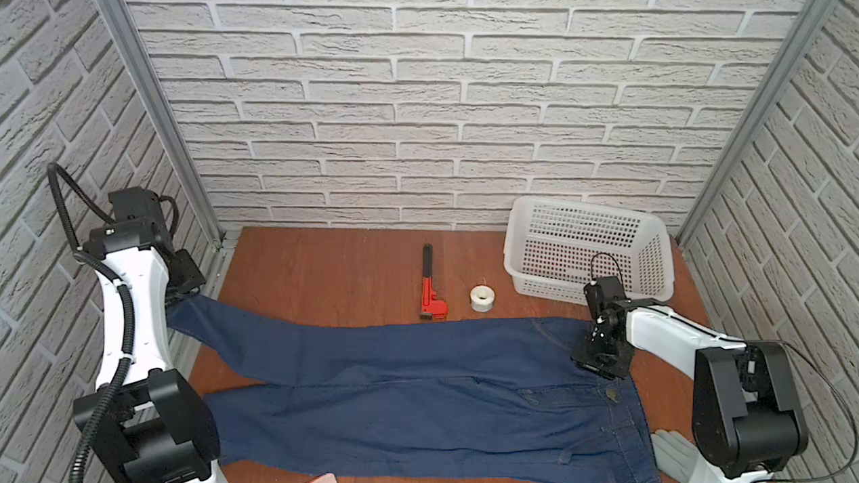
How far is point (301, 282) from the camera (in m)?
1.15
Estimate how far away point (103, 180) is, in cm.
83.8
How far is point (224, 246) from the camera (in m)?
1.25
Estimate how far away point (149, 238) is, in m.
0.57
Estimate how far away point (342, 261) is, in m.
1.19
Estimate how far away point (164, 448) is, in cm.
48.8
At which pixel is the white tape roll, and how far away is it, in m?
(483, 299), 1.100 m
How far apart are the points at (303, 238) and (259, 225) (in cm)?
12.4
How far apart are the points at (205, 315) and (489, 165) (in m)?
0.68
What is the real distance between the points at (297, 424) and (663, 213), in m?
1.00
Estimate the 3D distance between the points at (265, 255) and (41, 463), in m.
0.62
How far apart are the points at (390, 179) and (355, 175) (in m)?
0.08
